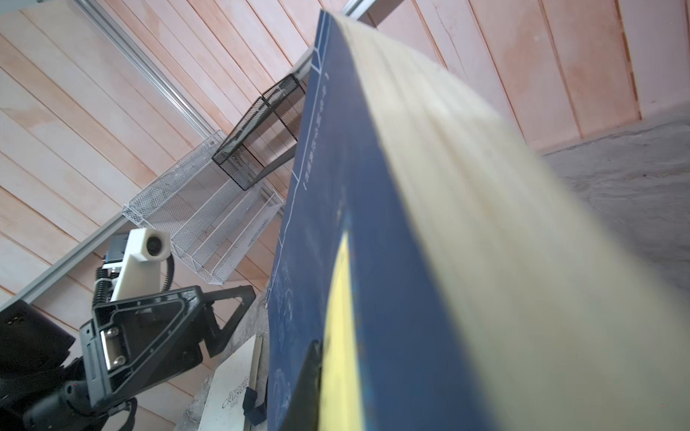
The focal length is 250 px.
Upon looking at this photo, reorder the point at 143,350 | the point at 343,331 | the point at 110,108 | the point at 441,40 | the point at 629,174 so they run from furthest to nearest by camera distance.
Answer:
the point at 110,108 > the point at 441,40 > the point at 629,174 > the point at 143,350 > the point at 343,331

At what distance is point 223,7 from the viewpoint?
564 mm

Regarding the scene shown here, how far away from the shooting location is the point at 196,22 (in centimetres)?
61.8

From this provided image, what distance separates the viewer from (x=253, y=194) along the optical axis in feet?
2.722

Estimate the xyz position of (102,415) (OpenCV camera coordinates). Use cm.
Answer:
(-21.1, 16.3, 21.2)

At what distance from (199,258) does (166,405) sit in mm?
370

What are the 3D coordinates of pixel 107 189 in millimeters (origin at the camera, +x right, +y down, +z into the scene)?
(-643, -67, 649)

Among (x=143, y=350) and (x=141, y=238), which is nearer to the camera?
(x=143, y=350)

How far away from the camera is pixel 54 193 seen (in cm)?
57.9

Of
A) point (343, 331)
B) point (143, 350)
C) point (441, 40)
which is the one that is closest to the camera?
point (343, 331)

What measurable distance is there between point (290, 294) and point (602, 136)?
520 millimetres

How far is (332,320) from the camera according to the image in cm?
8.6

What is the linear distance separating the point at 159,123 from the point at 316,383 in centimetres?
94.8

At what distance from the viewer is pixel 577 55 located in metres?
0.389

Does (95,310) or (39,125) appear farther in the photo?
(39,125)

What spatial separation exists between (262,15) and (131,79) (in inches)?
19.68

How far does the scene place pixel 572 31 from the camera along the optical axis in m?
0.374

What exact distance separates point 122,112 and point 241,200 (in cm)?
40.4

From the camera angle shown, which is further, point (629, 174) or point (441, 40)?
point (441, 40)

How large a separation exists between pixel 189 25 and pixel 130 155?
14.90 inches

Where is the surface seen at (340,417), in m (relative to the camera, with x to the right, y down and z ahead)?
(-0.001, 0.046, 0.062)

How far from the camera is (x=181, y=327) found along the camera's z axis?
0.183m

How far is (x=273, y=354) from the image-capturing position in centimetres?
17.6
